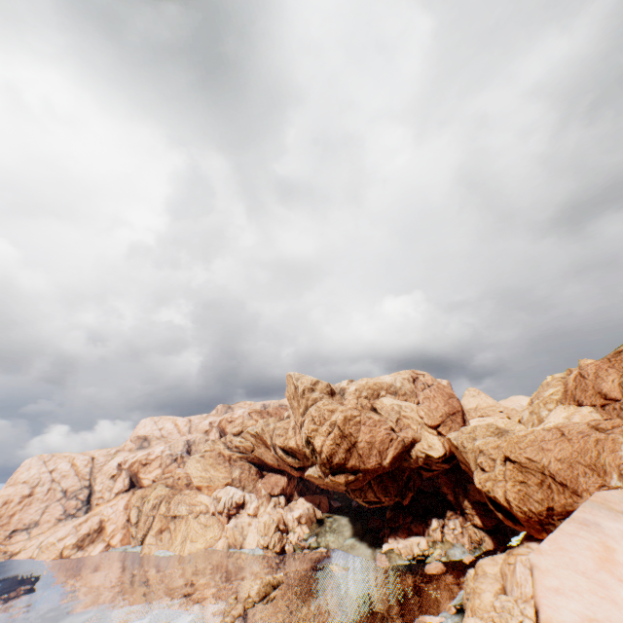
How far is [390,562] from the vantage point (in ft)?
229

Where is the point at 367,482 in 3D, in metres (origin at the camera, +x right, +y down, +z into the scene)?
(13.52, 41.27, 75.25)

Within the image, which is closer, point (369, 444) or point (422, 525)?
point (369, 444)

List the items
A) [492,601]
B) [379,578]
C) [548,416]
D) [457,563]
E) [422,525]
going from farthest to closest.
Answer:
[422,525], [457,563], [379,578], [548,416], [492,601]

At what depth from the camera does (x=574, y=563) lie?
3.51m

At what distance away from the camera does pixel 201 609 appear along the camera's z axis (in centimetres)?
5688

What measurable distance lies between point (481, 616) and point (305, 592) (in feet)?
111

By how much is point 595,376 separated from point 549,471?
19.8 meters

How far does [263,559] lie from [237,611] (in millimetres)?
24846

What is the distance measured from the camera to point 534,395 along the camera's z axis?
70.2 metres

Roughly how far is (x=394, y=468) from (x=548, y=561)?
80783 millimetres

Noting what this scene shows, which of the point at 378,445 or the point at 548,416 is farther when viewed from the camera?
the point at 378,445

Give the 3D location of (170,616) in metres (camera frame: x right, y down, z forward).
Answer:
(-25.05, 54.34, 55.47)

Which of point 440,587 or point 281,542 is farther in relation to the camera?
point 281,542

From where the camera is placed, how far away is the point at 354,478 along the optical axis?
67938mm

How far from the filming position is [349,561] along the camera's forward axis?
238 feet

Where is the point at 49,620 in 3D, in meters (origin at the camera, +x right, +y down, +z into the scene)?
(-48.14, 56.71, 57.16)

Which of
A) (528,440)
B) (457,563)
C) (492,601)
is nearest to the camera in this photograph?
(492,601)

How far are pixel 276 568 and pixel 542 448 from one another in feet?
205

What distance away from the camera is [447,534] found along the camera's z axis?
246 ft

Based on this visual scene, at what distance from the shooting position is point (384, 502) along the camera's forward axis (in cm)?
7700

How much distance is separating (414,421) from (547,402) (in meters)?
27.9

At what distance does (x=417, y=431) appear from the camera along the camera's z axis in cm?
7469
